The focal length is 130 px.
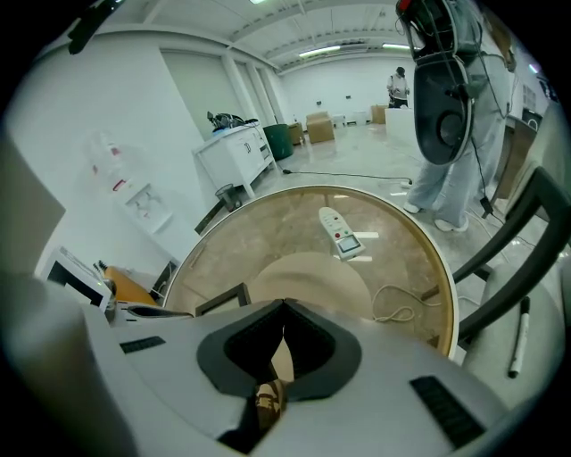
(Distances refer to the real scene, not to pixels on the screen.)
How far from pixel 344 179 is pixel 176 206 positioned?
1.733m

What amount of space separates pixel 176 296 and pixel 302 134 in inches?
148.43

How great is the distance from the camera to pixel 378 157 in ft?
4.595

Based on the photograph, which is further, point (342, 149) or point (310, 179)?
point (342, 149)

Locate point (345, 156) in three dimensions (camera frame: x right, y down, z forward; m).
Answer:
(0.846, -1.100, 1.677)

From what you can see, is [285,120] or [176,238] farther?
[285,120]

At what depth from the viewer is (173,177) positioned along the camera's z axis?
107.8 cm

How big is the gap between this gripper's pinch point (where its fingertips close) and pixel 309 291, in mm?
369

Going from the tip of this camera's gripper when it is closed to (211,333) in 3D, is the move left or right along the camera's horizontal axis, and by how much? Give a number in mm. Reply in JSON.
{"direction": "left", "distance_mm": 31}

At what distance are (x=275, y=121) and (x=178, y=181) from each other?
3249 mm

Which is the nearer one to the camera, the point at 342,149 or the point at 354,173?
the point at 354,173

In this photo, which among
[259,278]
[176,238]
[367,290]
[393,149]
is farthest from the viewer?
[393,149]

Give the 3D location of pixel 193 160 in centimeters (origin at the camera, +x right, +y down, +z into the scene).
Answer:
(-106.8, -84.4, 125.2)

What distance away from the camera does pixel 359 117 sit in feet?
11.532

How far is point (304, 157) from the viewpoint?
212.6 cm

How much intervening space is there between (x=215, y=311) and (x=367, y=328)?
0.229 metres

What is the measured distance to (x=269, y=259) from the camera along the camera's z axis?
0.552 m

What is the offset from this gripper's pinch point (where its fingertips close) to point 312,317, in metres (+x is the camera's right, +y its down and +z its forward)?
(0.024, -0.001, -0.031)

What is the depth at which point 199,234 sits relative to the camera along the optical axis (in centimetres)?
139.1

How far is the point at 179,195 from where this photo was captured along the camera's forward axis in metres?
1.165

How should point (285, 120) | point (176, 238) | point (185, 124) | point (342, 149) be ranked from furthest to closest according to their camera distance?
1. point (285, 120)
2. point (342, 149)
3. point (185, 124)
4. point (176, 238)

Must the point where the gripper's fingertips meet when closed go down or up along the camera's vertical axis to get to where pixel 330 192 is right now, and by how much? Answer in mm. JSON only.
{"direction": "up", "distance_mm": 176}

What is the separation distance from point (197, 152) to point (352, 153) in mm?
2062

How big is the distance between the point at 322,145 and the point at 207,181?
2.314 m

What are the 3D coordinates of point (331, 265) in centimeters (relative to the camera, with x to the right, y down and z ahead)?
(16.4, 11.6, 47.1)

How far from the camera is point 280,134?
6.697ft

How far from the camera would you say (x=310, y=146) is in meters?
2.559
